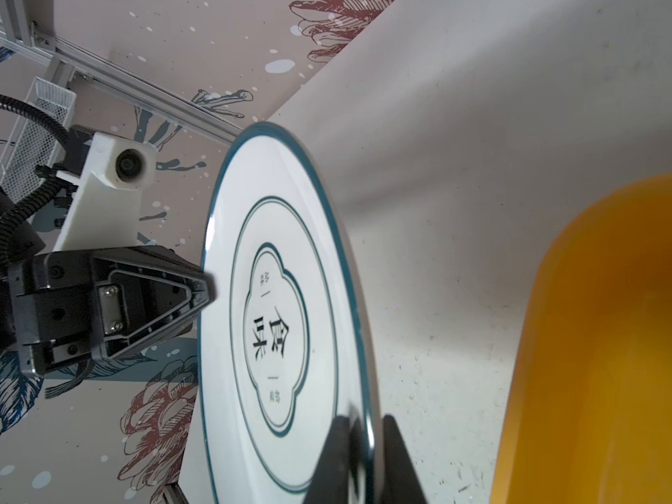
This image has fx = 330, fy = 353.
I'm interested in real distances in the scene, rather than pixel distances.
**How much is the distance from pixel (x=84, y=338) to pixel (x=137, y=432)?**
around 59.4 centimeters

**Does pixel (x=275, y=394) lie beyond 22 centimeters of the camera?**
no

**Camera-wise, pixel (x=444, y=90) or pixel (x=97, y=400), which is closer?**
pixel (x=444, y=90)

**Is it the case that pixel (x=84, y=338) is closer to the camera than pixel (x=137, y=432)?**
yes

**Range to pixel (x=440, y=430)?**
around 24.0 centimeters

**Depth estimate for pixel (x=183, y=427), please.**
around 73.8 centimeters

